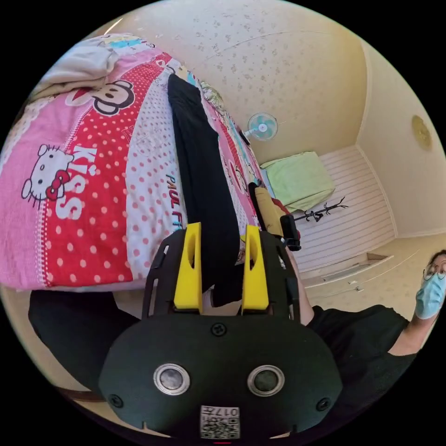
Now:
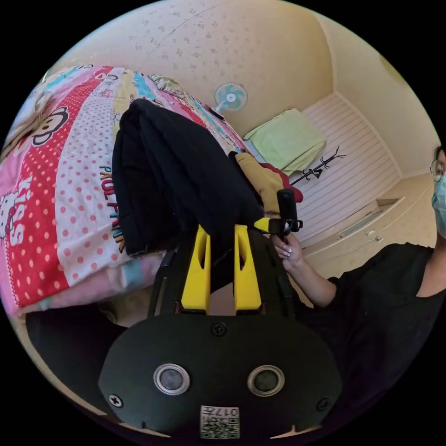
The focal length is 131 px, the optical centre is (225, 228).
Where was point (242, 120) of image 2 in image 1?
[265, 150]
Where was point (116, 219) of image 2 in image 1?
[178, 228]
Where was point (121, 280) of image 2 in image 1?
hidden
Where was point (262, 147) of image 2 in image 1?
[274, 180]
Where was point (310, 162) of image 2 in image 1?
[313, 205]
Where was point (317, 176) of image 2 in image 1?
[316, 220]
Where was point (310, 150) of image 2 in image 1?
[316, 194]
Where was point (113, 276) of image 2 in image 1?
hidden
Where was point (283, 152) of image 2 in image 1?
[292, 190]
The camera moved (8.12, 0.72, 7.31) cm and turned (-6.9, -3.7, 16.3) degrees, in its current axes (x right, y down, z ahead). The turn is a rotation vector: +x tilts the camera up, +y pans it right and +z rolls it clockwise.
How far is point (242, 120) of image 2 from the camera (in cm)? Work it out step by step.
Same point in image 1: (265, 150)
Lens distortion: too large to triangulate
Depth by eye ≈ 153.0 cm
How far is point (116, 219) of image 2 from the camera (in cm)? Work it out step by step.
Same point in image 1: (178, 228)
Lens distortion: too large to triangulate
Depth by eye ≈ 14.0 cm
